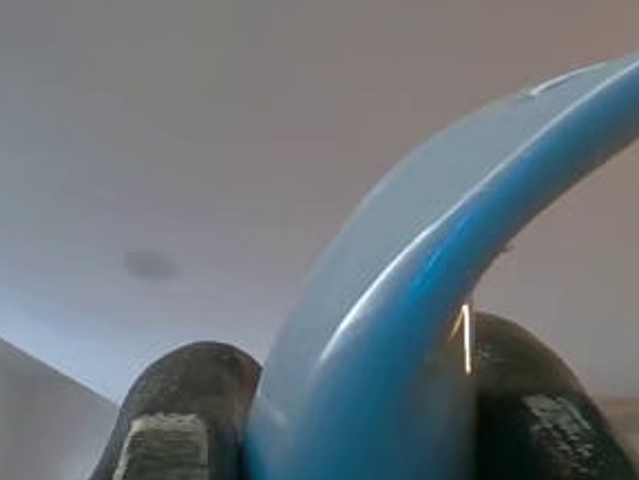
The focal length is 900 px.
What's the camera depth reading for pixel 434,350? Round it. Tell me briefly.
The distance from the camera to pixel 434,350 is 0.07 m.

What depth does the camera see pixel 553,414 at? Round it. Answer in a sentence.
As far as I can tell, pixel 553,414 is 0.07 m from the camera.

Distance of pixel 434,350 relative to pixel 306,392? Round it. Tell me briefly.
distance from pixel 306,392 to pixel 434,350 is roughly 0.01 m

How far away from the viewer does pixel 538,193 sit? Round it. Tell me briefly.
In camera coordinates, pixel 538,193 has a depth of 0.07 m.

